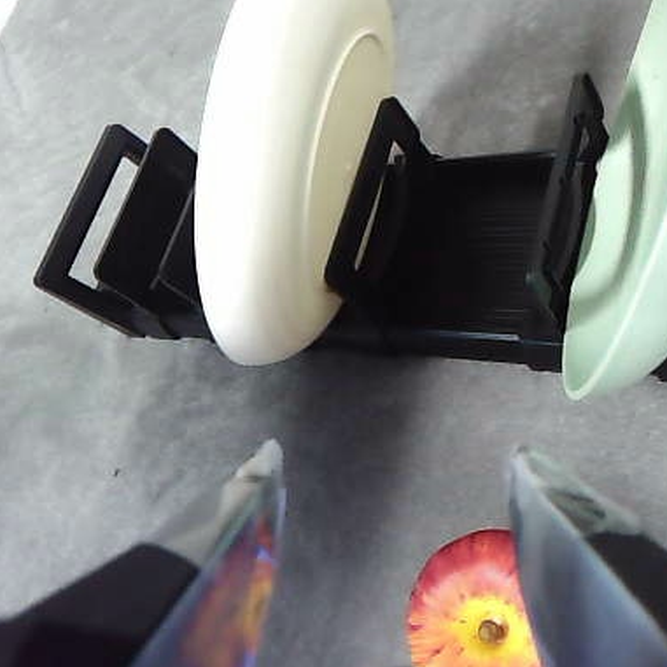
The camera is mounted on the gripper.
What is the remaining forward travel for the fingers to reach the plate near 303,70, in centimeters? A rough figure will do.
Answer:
Roughly 18 cm.
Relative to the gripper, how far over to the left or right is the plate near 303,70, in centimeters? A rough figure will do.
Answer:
About 3 cm left, I think.
